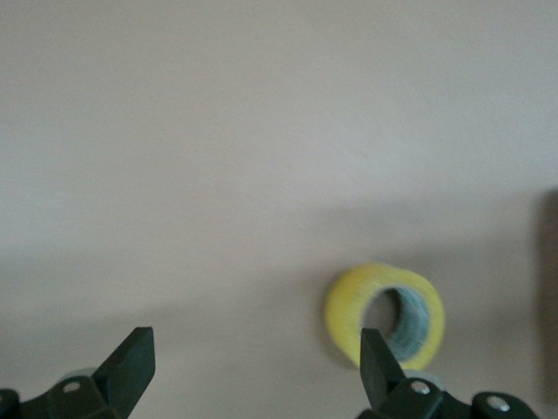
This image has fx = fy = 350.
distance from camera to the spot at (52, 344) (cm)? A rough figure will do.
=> 31 centimeters
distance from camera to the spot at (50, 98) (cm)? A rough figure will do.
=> 31 centimeters
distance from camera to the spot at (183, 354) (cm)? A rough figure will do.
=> 34 centimeters
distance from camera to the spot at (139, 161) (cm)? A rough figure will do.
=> 33 centimeters
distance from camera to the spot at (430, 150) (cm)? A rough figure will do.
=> 40 centimeters
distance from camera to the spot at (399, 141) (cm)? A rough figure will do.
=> 39 centimeters
